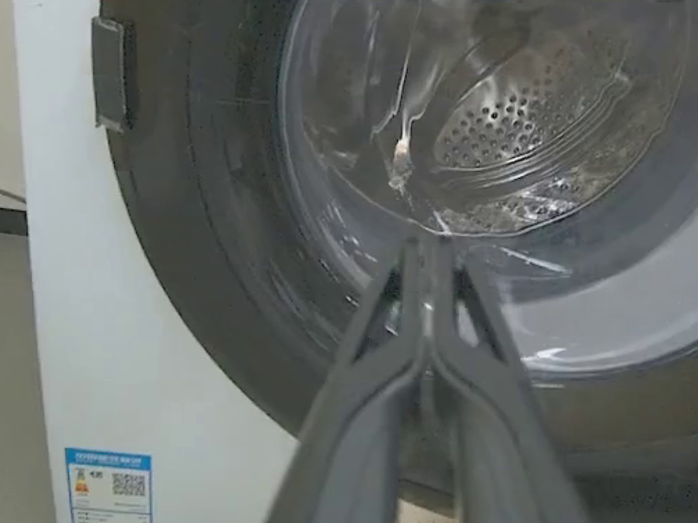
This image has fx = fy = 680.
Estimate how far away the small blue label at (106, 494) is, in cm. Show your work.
Actual size ~ 7.1 cm
Edges: (68, 494), (150, 494)
Apparent size = 150 - 68 = 82 px
Distance = focal length * actual size / apparent size = 680 * 7.1 / 82 = 58.9 cm
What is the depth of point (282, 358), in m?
0.467
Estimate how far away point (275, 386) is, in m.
0.468
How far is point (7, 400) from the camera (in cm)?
77.7
